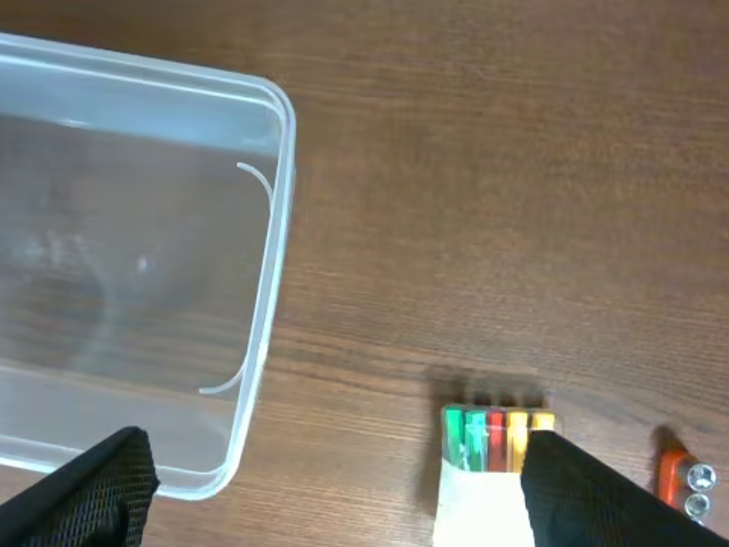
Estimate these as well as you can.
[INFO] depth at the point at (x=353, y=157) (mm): 309
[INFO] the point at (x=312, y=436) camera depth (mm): 307
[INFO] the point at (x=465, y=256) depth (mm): 309
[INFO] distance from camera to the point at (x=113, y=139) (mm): 307
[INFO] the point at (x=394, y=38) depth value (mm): 310
